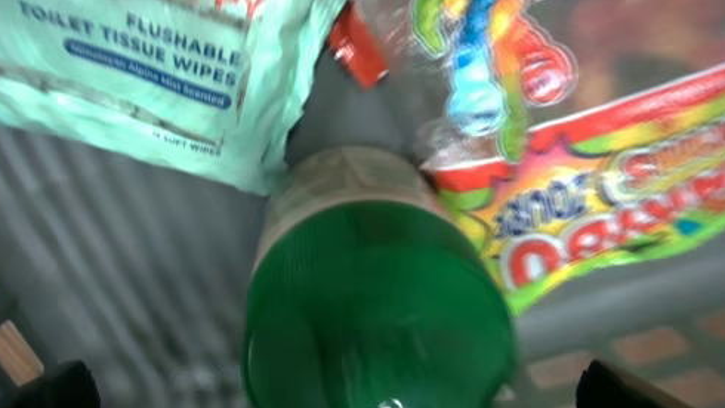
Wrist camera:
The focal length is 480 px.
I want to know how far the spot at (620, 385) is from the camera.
8.4 cm.
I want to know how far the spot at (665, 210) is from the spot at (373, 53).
12.1 cm.
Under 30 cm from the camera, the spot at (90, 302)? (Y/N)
Y.
